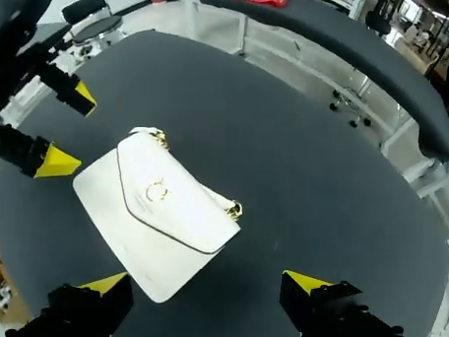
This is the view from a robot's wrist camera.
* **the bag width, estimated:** 132mm
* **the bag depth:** 232mm
